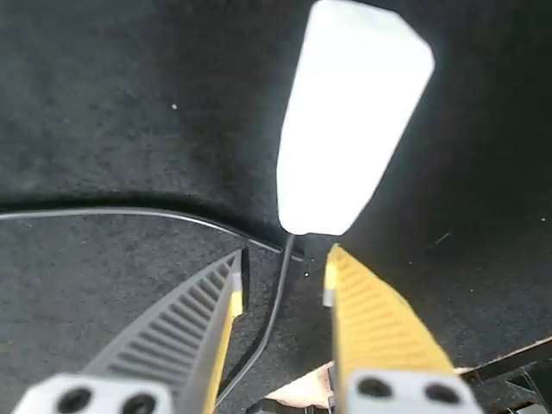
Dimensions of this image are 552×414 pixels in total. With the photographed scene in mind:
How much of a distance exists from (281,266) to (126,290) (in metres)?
0.059

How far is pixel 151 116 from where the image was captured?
0.108 metres

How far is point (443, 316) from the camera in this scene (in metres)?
0.163

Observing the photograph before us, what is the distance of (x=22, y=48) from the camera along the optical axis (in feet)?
0.315

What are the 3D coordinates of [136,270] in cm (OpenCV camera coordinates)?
(-4.6, 2.4, 14.1)

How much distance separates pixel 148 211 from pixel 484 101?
10.3 centimetres

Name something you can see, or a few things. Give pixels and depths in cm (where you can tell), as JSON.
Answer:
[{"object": "white plug", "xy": [354, 121], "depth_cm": 9.1}, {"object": "black cord", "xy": [274, 302]}, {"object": "table", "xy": [104, 103], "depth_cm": 10.5}]

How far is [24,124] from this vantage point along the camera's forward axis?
0.352 ft

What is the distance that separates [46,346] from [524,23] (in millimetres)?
199

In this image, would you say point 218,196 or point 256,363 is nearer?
point 218,196

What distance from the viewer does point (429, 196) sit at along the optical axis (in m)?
0.127

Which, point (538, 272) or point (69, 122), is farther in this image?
point (538, 272)

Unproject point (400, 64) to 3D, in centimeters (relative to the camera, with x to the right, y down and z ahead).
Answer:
(2.8, -2.9, 8.3)

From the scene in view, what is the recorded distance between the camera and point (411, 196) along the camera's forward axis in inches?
4.99

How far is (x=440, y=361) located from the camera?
81 mm

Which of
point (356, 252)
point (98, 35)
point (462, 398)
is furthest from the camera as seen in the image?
point (356, 252)

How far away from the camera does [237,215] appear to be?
0.128 metres
